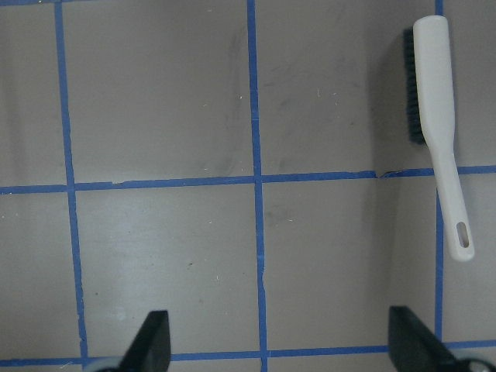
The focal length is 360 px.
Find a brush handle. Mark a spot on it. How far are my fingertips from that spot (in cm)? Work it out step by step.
Where the fingertips would meet: pixel (276, 316), depth ≈ 16.0 cm
Brush handle: pixel (457, 228), depth ≈ 39.7 cm
Ahead = object depth - fingertip depth = 39.7 - 16.0 = 23.7 cm
Right of the fingertips ≈ 21.9 cm
Down from the fingertips ≈ -1.2 cm
Straight-line distance = √(ahead² + right² + down²) = √(23.7² + 21.9² + (-1.2)²) = 32.3 cm
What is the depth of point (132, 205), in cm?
47.3
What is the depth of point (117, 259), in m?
0.479
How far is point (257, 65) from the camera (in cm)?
45.7
